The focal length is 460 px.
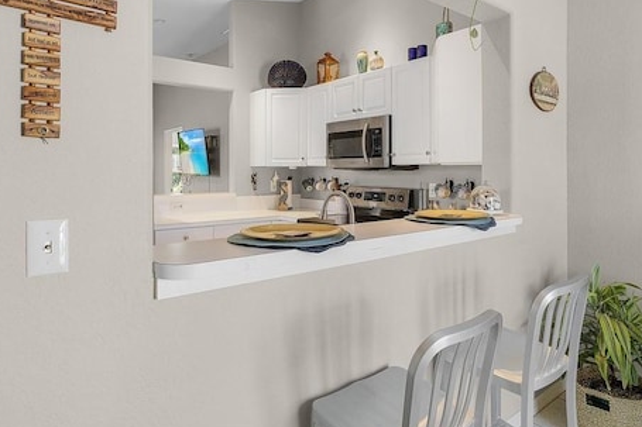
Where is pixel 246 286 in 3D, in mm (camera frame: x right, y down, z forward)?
(-211, 209, 1379)

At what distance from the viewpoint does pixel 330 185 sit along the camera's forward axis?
451cm

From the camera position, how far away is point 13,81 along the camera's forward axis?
1.00 m

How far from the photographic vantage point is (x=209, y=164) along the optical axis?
5712 millimetres

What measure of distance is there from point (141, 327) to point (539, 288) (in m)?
2.10

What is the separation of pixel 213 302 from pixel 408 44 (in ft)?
9.98

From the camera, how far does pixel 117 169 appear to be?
44.3 inches

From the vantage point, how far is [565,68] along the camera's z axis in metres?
2.57

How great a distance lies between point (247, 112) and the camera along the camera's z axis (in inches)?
188

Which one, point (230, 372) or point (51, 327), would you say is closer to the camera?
point (51, 327)

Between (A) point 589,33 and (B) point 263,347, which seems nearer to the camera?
(B) point 263,347

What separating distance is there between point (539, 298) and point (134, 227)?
1.22 meters

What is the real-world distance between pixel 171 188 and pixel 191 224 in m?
3.17

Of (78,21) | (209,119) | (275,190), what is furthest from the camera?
(209,119)

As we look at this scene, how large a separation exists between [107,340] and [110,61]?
0.65 meters

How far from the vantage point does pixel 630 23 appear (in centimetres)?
232

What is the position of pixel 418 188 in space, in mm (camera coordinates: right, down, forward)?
(797, -208, 3708)

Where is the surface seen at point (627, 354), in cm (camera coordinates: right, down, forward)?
(142, 65, 208)

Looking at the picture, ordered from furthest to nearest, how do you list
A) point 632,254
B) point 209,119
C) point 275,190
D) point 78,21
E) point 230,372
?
point 209,119, point 275,190, point 632,254, point 230,372, point 78,21

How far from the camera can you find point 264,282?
1415 millimetres

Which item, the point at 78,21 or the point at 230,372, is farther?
the point at 230,372

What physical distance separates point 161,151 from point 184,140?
1017mm

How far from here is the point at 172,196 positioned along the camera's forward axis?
15.3 ft
